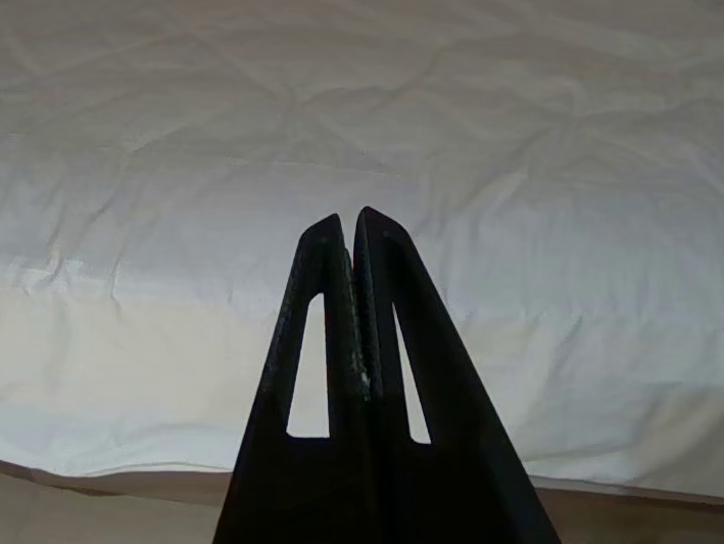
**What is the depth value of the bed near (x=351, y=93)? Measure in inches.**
The z-distance from the camera to the bed near (x=351, y=93) is 29.2 in.

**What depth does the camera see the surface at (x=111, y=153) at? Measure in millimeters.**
The z-distance from the camera to the surface at (x=111, y=153) is 637 mm.

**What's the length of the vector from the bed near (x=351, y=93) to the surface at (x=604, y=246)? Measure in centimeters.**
The distance of the bed near (x=351, y=93) from the surface at (x=604, y=246) is about 31.6 cm.

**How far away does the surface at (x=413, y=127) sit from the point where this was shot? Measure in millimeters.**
Along the camera's viewing axis, the surface at (x=413, y=127) is 696 mm out.

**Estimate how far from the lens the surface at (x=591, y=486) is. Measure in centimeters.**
Measured from the camera, the surface at (x=591, y=486) is 69.2 cm away.

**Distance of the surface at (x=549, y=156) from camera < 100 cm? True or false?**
True

